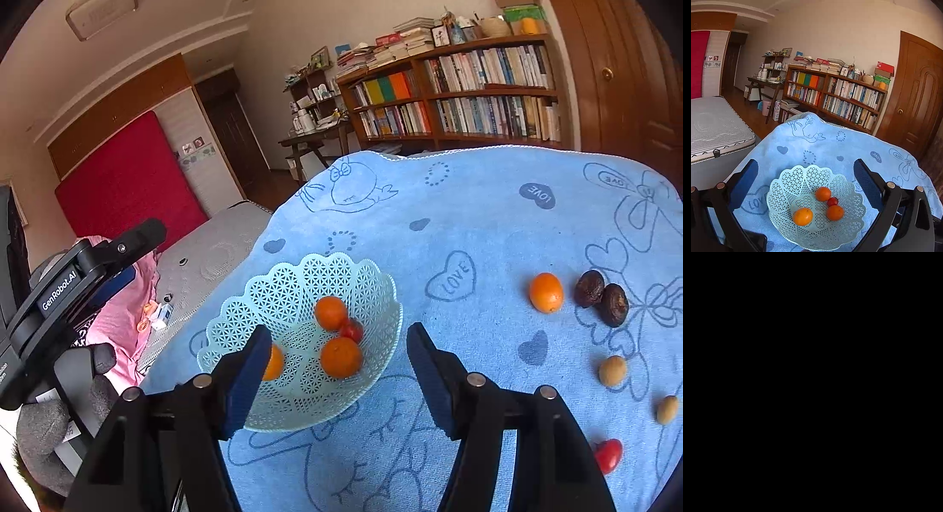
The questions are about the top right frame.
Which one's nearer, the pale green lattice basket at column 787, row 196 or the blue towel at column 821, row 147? pale green lattice basket
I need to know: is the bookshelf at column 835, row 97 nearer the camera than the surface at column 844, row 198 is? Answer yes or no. no
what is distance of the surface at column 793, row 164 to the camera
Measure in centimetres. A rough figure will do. 32
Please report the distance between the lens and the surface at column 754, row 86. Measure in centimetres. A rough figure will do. 266
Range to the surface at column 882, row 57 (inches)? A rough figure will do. 48
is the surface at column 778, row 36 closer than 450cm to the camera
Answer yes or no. yes
